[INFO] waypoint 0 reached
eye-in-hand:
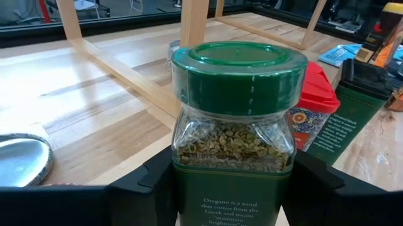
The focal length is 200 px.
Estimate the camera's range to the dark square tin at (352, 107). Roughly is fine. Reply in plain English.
15 centimetres from the camera.

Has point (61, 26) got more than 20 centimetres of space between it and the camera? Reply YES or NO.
YES.

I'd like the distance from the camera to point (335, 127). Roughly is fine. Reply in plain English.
Looks like 16 centimetres.

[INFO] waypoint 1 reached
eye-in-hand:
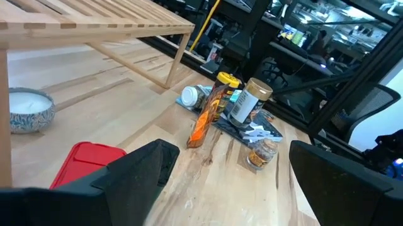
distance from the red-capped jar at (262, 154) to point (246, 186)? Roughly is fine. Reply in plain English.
About 7 centimetres apart.

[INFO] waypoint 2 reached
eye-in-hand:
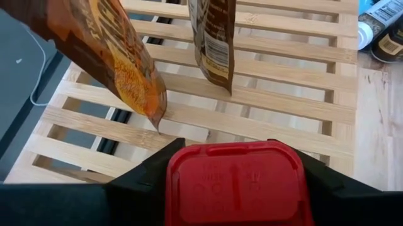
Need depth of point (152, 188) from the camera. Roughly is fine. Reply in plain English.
Close to 6 centimetres.

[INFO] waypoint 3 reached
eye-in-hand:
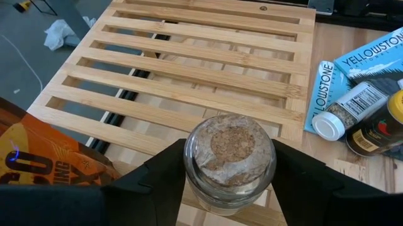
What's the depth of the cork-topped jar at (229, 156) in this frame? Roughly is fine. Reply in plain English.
Somewhere near 8 centimetres.

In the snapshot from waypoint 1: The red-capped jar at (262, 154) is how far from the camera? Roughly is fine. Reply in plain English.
39 centimetres or so.

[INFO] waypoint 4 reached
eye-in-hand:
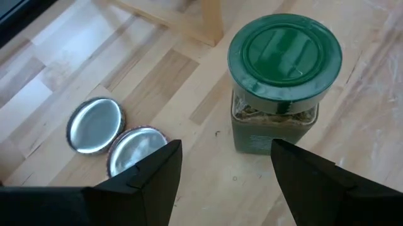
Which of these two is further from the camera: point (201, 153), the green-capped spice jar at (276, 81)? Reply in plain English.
It would be point (201, 153).

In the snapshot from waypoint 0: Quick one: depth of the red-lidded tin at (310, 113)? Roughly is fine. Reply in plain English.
Somewhere near 12 centimetres.

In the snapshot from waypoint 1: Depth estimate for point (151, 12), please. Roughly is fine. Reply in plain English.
Its depth is about 35 centimetres.

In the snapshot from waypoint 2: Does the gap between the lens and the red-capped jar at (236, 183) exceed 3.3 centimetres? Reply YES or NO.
YES.

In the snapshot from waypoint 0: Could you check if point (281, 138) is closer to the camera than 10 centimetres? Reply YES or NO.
YES.

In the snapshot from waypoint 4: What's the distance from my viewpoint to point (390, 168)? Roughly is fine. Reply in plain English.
It's roughly 15 centimetres from the lens.

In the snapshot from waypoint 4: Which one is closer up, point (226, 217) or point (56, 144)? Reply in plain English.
Point (226, 217) is nearer.

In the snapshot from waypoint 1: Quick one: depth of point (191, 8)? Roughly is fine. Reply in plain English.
About 205 centimetres.

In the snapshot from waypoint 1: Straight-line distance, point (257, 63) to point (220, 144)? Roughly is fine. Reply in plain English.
Straight line: 74 centimetres.

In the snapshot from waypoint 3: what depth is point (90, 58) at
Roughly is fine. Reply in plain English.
The camera is 23 centimetres from point (90, 58).

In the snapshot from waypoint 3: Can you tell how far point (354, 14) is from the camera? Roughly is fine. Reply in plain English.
I'd say 42 centimetres.

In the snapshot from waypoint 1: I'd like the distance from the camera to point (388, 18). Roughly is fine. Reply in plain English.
Approximately 277 centimetres.

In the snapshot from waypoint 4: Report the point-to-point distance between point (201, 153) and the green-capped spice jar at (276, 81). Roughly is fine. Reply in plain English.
Close to 12 centimetres.

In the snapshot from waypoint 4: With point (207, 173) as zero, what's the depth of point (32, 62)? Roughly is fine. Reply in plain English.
The gap is 9 centimetres.

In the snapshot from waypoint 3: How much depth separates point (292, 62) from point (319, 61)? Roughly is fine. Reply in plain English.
Roughly 20 centimetres.

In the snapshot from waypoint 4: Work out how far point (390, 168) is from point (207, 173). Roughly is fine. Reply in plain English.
My estimate is 14 centimetres.

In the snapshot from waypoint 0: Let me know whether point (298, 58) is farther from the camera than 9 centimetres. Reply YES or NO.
NO.

